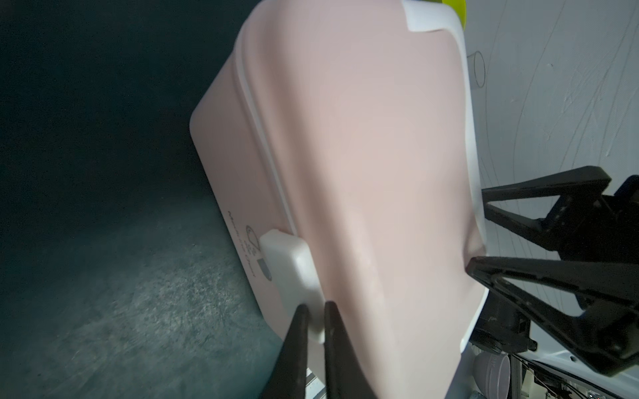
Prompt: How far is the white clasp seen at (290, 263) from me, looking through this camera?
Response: 9.2 cm.

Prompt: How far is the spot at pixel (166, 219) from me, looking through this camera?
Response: 17.3 cm.

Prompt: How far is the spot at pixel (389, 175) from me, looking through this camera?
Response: 9.8 cm.

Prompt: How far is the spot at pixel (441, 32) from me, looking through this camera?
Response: 12.6 cm.

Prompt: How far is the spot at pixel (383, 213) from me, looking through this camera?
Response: 9.6 cm.

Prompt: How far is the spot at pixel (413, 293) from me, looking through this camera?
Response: 11.1 cm.

